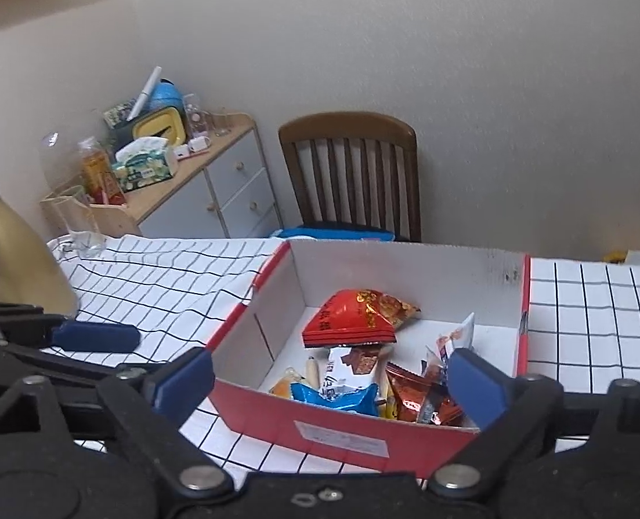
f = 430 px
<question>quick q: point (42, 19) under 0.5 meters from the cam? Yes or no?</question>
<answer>no</answer>
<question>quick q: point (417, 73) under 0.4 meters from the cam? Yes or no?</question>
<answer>no</answer>
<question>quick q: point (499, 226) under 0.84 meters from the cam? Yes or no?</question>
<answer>no</answer>
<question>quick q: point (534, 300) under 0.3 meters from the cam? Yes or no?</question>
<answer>no</answer>
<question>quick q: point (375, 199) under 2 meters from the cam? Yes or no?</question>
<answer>yes</answer>
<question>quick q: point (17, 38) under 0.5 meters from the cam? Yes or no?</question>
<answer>no</answer>
